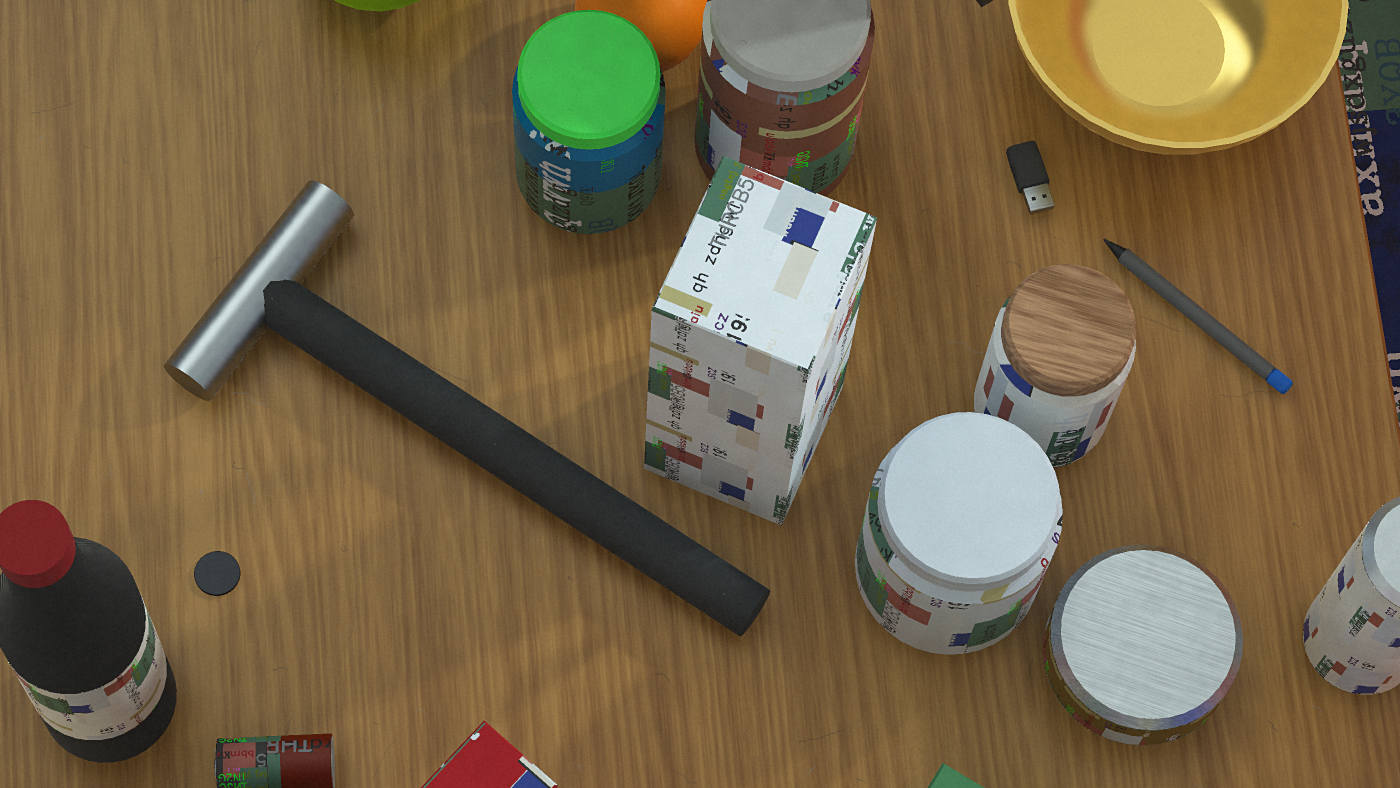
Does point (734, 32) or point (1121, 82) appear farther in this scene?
point (1121, 82)

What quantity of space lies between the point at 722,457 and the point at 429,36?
0.275 meters

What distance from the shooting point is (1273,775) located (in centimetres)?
152.5

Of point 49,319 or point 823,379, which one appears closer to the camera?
point 823,379

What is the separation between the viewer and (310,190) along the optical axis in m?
1.581

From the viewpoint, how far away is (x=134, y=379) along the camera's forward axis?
1.573m

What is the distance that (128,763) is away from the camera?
151.1cm

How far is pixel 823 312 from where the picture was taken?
4.525 ft

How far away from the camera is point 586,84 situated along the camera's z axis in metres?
1.511

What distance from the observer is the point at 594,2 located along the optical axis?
62.65 inches

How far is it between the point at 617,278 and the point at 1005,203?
0.186m

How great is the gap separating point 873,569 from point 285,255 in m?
0.308

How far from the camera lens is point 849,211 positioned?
1395 mm

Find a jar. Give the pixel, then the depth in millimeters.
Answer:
(588, 121), 1505 millimeters

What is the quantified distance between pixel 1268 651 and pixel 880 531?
0.667 feet

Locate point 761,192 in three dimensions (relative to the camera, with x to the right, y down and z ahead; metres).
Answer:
(0.025, -0.082, 1.397)

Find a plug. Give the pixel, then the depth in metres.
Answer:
(1030,176), 1.610 metres

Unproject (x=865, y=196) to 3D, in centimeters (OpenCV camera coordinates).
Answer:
(7.8, -9.3, 161.6)
